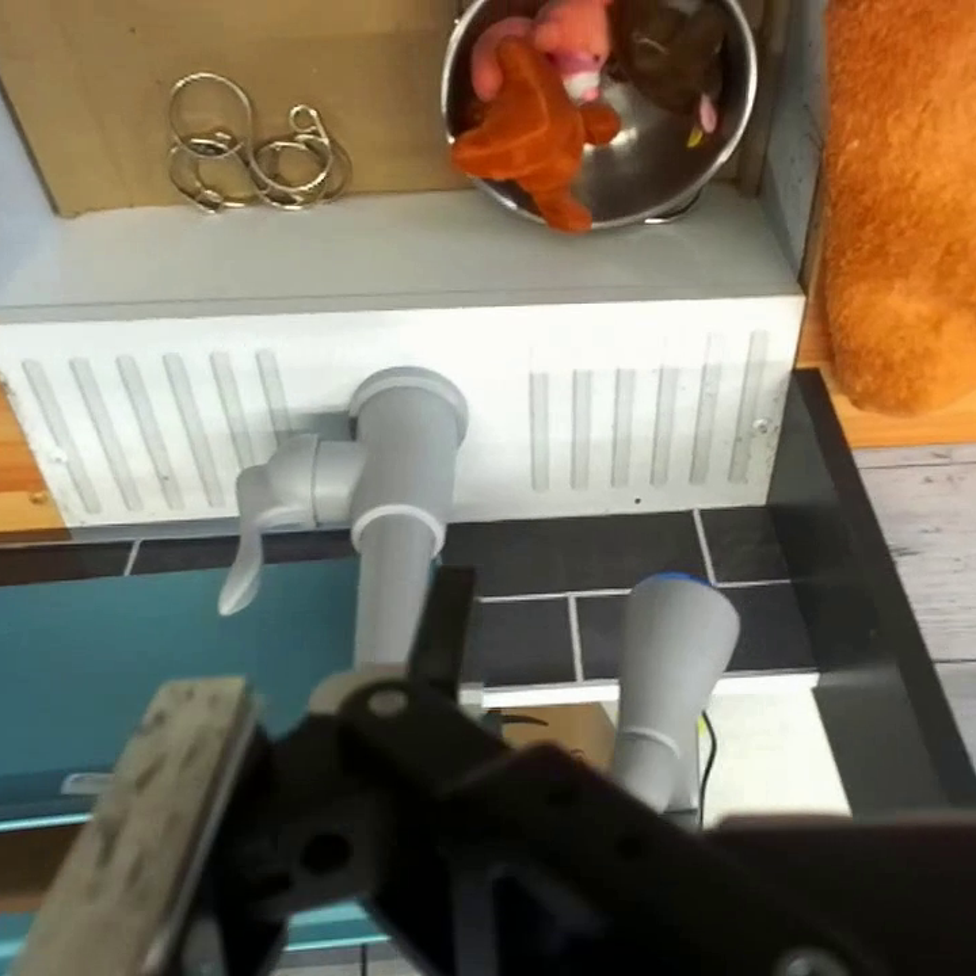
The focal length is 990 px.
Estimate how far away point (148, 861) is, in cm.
8.7
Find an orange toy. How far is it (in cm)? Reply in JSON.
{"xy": [534, 130], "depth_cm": 36.8}
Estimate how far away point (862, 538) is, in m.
0.364
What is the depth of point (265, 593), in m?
0.394
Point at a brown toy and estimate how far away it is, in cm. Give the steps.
Pixel: (667, 38)
Endpoints: (615, 60), (720, 67)
Span in the image = sqrt((720 - 615)**2 + (67 - 60)**2) = 105 px
Physical span ~ 4.0 cm
Distance from the camera = focal length * physical span / span in the image = 990 * 4.0 / 105 = 37.7 cm
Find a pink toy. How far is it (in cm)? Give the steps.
Pixel: (565, 38)
Endpoints: (540, 50), (610, 50)
Span in the image = 610 - 540 = 70 px
Physical span ~ 2.7 cm
Distance from the camera = focal length * physical span / span in the image = 990 * 2.7 / 70 = 38.2 cm
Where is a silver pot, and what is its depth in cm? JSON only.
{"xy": [643, 178], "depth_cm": 42.2}
